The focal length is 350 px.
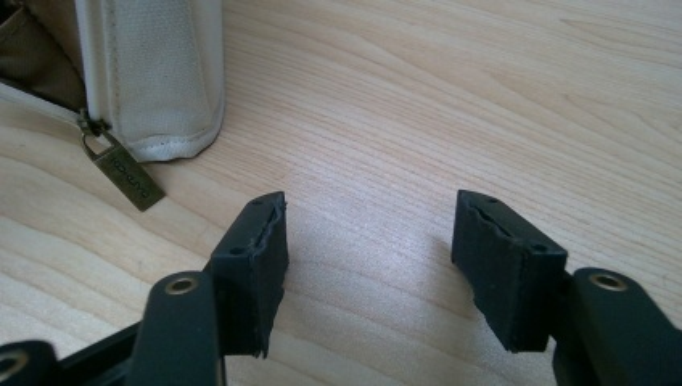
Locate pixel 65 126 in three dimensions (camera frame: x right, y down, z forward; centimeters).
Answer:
(-11.0, -2.7, 13.9)

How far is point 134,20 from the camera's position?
0.306 feet

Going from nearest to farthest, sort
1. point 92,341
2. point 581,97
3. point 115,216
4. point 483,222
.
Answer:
point 483,222 < point 92,341 < point 115,216 < point 581,97

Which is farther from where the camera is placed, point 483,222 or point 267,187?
point 267,187

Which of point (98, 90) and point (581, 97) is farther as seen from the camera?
point (581, 97)

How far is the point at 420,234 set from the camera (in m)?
0.113

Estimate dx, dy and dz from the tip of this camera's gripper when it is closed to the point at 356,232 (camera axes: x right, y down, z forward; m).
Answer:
(-0.004, 0.006, 0.001)

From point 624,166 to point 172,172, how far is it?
0.540 feet

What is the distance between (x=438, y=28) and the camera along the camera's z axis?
169mm

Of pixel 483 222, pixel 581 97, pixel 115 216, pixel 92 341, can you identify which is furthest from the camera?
pixel 581 97

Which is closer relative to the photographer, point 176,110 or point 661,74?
point 176,110

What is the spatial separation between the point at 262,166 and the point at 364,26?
0.302ft

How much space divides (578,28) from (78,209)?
22.7 cm

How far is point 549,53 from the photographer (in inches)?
6.23

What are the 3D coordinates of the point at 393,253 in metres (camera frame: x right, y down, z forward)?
(0.017, 0.019, 0.110)

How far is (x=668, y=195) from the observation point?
0.120 metres

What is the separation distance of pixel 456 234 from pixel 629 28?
162 millimetres

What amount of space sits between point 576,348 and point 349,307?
0.057 meters

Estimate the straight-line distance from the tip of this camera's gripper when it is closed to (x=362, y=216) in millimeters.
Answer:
4

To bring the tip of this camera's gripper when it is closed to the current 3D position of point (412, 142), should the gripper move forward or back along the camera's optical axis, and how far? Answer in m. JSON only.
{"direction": "forward", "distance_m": 0.020}

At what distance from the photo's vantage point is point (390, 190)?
0.121 m

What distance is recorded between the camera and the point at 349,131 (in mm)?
136

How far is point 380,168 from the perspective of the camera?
126mm

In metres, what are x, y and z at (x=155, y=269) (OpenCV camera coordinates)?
(-0.057, 0.024, 0.108)

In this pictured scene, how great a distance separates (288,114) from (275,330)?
0.082 meters

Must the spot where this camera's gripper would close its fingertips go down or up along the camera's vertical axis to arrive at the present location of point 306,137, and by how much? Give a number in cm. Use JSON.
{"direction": "up", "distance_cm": 2.8}

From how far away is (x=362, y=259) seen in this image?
109 millimetres
